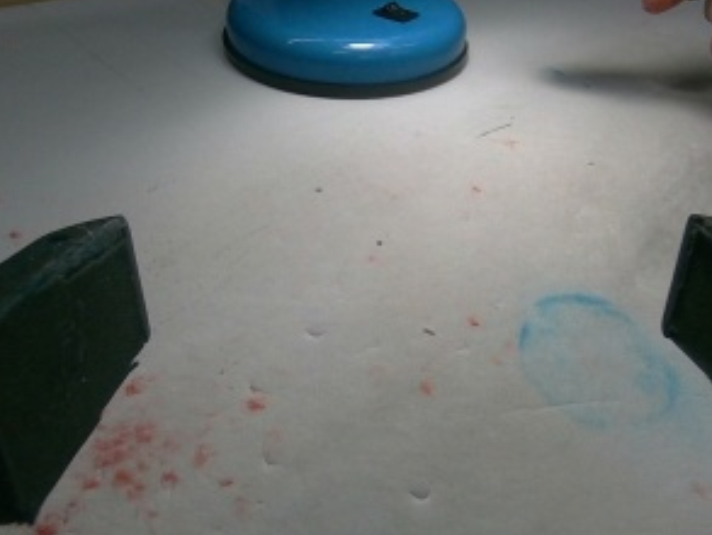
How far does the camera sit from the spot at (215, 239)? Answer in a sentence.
Looking through the camera, the spot at (215, 239) is about 188mm away.
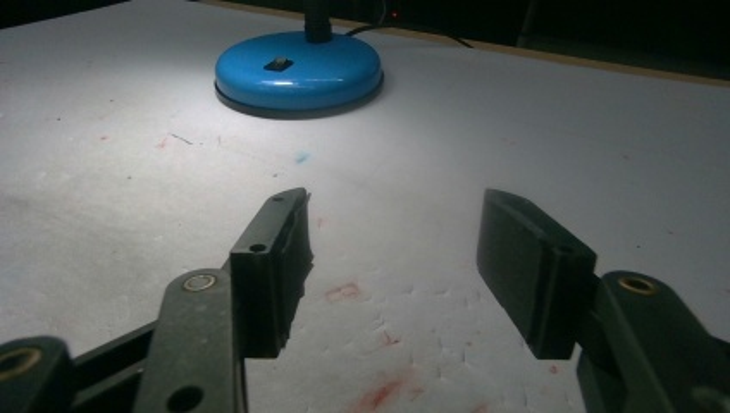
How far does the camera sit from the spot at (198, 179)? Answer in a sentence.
Looking through the camera, the spot at (198, 179) is about 218mm away.
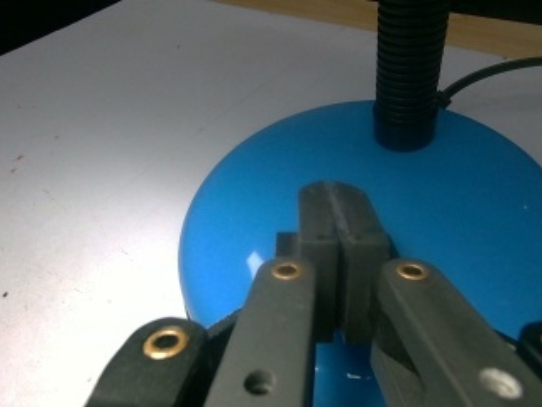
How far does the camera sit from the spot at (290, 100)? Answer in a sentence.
Looking through the camera, the spot at (290, 100) is about 231mm away.
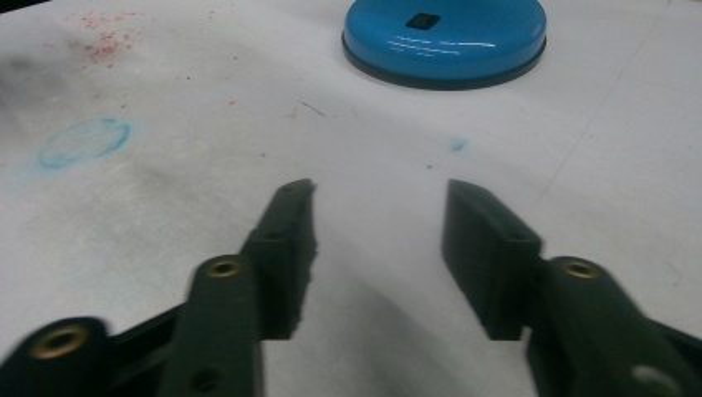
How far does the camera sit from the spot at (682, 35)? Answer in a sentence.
Looking through the camera, the spot at (682, 35) is about 251mm away.
